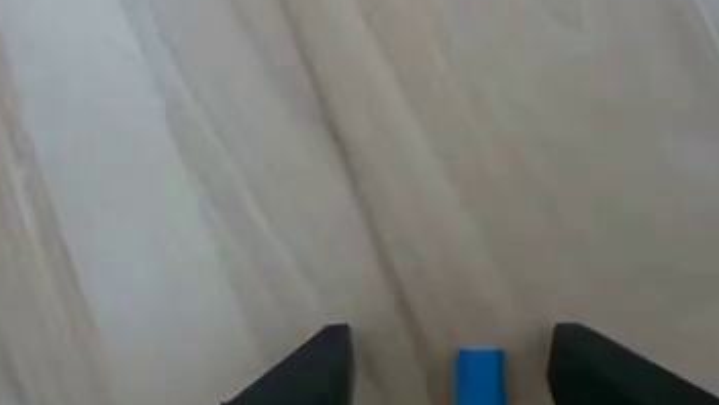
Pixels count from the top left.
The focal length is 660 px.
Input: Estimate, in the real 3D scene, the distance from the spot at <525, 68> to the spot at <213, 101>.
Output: Roughly 53 mm.
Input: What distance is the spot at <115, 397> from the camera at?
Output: Roughly 108 mm.
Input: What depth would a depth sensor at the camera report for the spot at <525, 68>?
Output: Roughly 111 mm.
